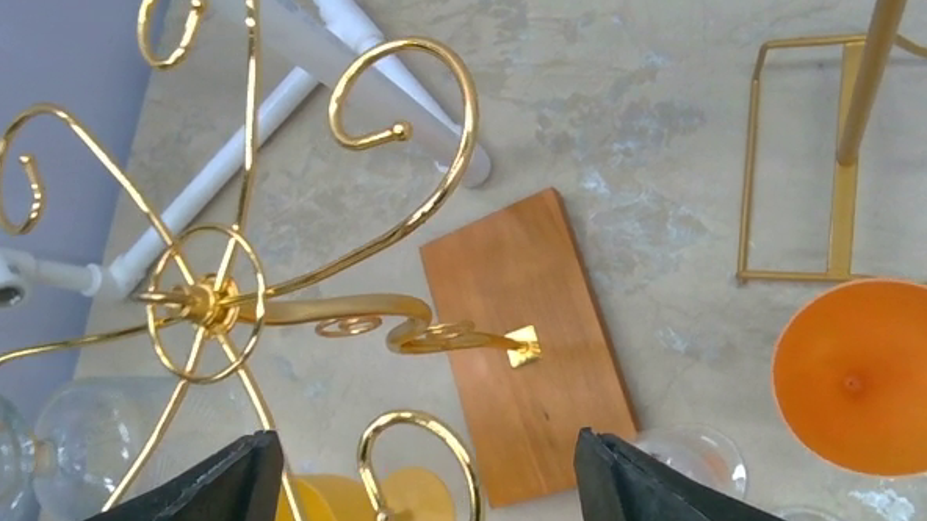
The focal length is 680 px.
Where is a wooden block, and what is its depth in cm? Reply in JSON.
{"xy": [506, 274], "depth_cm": 51.6}
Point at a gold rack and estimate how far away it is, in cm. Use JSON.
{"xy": [871, 69], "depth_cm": 29.6}
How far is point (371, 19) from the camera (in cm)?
63.1
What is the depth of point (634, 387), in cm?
48.3
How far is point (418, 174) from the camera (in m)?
0.587
